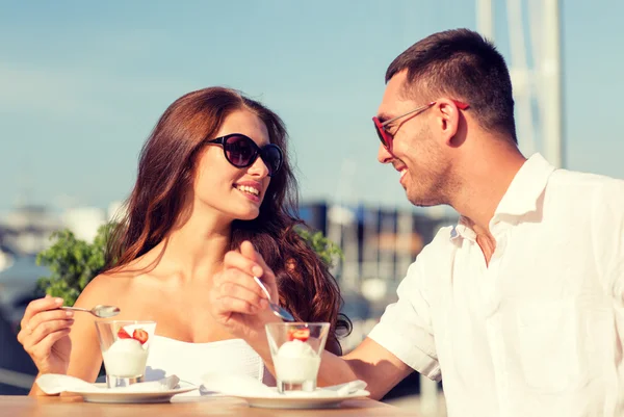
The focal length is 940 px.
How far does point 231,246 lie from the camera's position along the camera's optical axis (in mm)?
4172

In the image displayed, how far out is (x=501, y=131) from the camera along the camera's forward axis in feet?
10.2

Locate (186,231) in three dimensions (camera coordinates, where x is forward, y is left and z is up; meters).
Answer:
(4.09, 0.54, -0.10)

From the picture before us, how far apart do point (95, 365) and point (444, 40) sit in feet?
5.86

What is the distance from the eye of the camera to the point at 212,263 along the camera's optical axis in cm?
410

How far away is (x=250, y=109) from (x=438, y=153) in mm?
1348

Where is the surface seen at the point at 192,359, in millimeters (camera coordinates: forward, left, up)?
(3734, 471, -596)

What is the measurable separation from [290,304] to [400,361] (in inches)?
31.0

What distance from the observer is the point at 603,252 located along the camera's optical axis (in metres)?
2.65

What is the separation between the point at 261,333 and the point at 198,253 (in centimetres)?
152

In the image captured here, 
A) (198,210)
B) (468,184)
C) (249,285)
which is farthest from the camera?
(198,210)

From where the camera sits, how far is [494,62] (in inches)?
125

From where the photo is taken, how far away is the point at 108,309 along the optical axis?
112 inches

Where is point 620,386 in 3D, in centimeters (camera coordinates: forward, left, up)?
(263, -86, -50)

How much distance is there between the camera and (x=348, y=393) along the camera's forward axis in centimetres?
240

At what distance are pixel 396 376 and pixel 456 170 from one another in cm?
79

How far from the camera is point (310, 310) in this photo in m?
4.11

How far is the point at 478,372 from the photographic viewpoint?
2.96m

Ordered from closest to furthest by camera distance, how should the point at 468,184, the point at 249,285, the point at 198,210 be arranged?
the point at 249,285, the point at 468,184, the point at 198,210

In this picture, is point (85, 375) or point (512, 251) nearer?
point (512, 251)

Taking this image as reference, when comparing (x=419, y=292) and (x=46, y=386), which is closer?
(x=46, y=386)

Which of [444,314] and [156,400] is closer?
[156,400]

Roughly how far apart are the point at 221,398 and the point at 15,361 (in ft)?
16.7
